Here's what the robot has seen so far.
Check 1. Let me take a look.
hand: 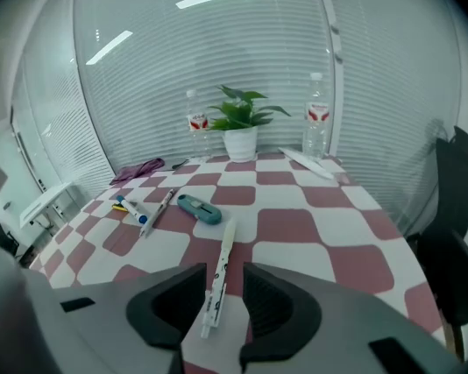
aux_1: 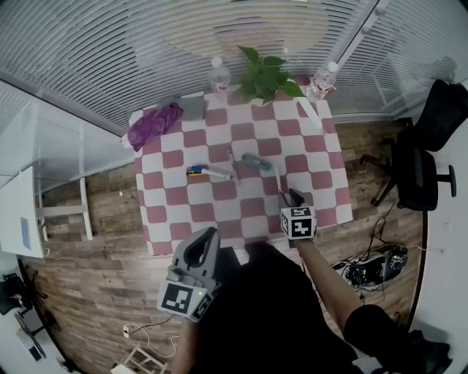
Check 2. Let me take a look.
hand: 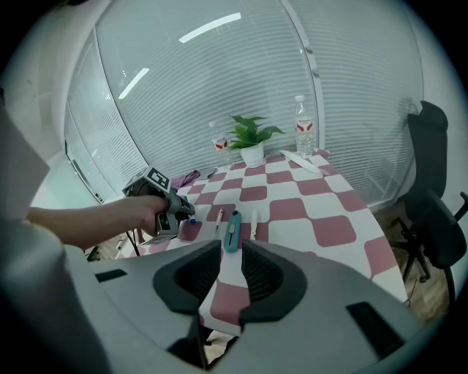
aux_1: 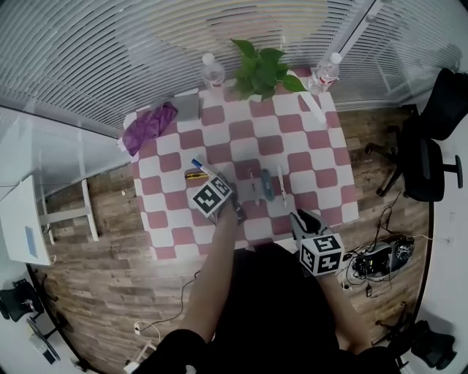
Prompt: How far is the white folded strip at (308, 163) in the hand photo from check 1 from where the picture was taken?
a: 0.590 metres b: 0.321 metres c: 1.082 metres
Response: b: 0.321 metres

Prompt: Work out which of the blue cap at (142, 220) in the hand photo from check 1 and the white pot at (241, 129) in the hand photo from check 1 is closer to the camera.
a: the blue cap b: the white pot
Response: a: the blue cap

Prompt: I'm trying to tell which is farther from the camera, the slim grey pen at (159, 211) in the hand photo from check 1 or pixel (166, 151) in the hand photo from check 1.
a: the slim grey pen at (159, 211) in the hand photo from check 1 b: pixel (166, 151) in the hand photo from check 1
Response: b: pixel (166, 151) in the hand photo from check 1

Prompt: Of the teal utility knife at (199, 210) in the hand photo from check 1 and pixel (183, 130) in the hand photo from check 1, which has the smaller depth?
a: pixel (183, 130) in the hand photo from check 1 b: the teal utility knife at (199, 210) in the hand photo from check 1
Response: b: the teal utility knife at (199, 210) in the hand photo from check 1

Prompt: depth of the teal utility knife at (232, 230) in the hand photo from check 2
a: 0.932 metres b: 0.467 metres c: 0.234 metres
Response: c: 0.234 metres

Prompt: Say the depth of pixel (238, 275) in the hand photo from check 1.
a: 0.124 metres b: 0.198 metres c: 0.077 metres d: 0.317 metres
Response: a: 0.124 metres

